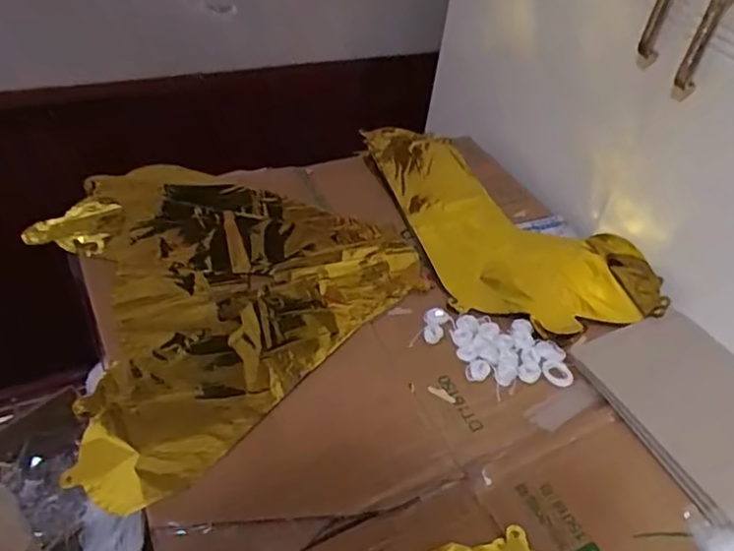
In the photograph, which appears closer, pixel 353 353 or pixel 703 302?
pixel 353 353

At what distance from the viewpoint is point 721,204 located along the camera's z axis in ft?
2.047

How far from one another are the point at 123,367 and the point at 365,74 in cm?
78.0

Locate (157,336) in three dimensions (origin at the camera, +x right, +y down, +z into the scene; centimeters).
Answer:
(-20.2, 6.0, 58.8)

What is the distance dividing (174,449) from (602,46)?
87.7cm

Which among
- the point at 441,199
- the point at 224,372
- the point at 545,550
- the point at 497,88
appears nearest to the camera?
the point at 545,550

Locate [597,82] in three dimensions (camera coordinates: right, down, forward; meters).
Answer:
(0.393, -0.330, 1.036)

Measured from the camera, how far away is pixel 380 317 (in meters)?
0.636

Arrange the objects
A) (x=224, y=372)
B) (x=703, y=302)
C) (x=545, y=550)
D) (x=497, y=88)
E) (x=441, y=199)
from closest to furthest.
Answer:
(x=545, y=550) < (x=224, y=372) < (x=703, y=302) < (x=441, y=199) < (x=497, y=88)

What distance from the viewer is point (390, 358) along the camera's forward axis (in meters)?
0.591

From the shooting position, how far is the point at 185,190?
76.8cm

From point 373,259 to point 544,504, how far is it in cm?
30.9

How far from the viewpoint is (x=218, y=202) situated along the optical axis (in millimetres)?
760

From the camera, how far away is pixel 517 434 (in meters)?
0.552

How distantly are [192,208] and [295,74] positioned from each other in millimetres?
484

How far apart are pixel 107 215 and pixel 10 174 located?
599mm

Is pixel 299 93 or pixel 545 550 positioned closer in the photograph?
pixel 545 550

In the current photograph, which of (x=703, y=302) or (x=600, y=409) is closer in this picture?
(x=600, y=409)

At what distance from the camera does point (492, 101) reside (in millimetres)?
1147

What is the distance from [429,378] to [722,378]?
31.0cm

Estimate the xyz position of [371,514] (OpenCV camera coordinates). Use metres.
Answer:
(0.004, 0.191, 0.486)

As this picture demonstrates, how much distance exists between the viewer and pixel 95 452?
517mm

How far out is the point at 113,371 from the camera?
1.842 ft
